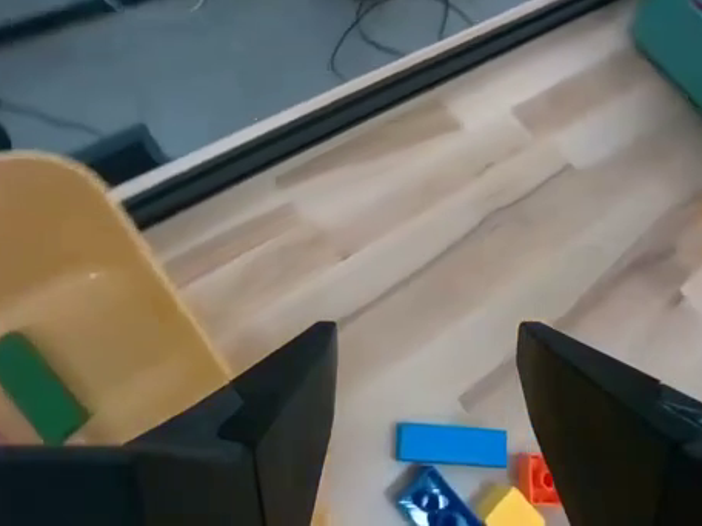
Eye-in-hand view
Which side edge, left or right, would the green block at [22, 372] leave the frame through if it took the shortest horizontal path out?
left
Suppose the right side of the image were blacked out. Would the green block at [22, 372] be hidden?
no
